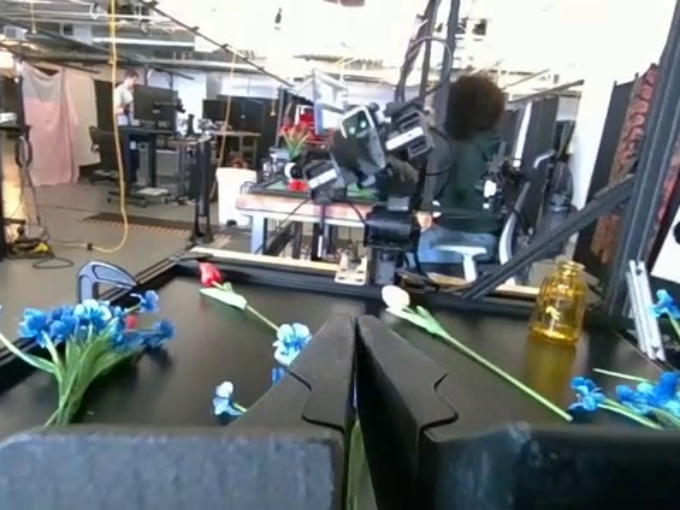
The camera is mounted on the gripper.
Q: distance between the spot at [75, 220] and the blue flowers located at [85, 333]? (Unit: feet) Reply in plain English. It comes to 16.1 feet.
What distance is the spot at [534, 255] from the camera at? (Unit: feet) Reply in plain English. 2.4 feet from the camera.
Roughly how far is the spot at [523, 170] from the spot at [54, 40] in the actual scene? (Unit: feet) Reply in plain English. Straight line: 17.0 feet.
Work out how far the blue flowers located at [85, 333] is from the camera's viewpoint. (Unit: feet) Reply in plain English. Somewhere near 1.5 feet.
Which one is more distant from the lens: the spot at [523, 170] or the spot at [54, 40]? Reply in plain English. The spot at [54, 40], it's more distant.
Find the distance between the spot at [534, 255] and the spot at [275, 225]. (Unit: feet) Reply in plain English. Roughly 4.7 feet.
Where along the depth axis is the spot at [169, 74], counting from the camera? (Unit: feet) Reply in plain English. I'd estimate 16.7 feet.
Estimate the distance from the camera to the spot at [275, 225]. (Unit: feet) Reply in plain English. 6.6 feet from the camera.
